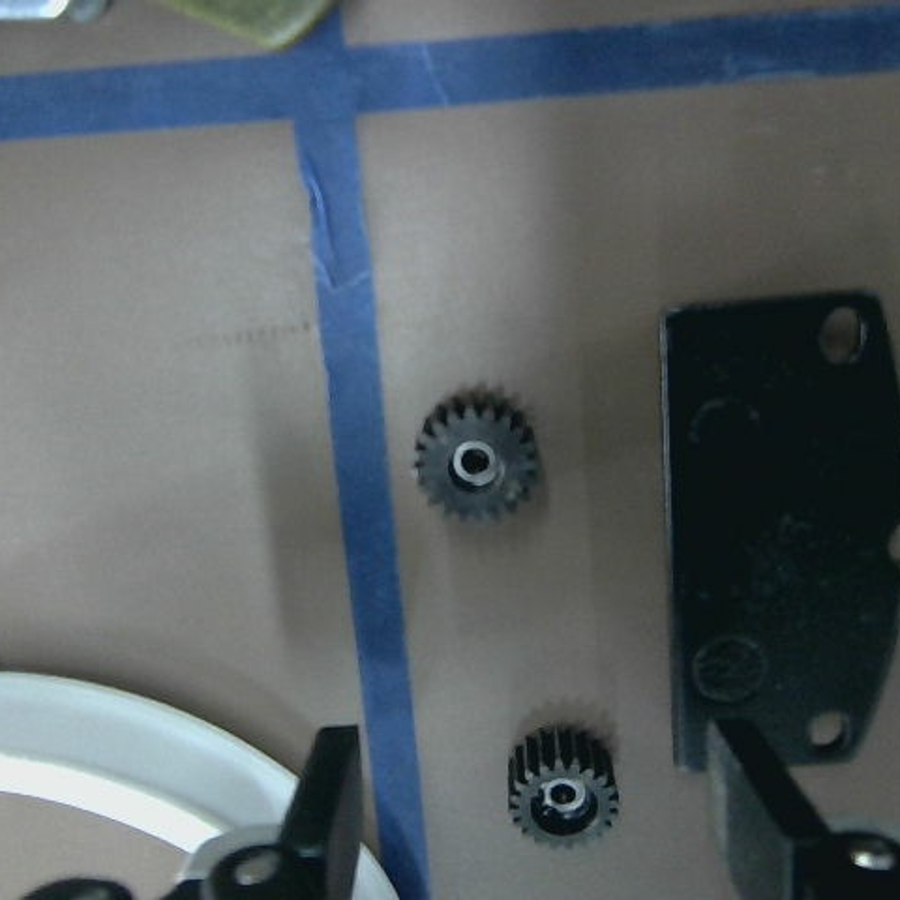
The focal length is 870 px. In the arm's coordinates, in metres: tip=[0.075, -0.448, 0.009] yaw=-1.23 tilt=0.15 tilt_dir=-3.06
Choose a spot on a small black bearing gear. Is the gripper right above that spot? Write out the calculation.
Small black bearing gear: at (479, 454)
Where the gripper would land: (529, 716)
Offset right in the picture: about -0.008 m
Offset up in the picture: about 0.057 m
Picture right, in the arm's axes = (cos(yaw), sin(yaw)) = (cos(-1.23), sin(-1.23)) = (0.334, -0.942)
Picture up, in the arm's axes = (-sin(yaw), cos(yaw)) = (0.942, 0.334)
Move = offset right * picture right + offset up * picture up = -0.008 * (0.334, -0.942) + 0.057 * (0.942, 0.334) = (0.051, 0.027) m
Goal = tip + move = (0.075, -0.448) + (0.051, 0.027) = (0.126, -0.421) m
Length of the move = sqrt(0.051^2 + 0.027^2) = 0.058 m
Lined up (within 0.02 m)? 0.058 >= 0.02, so no
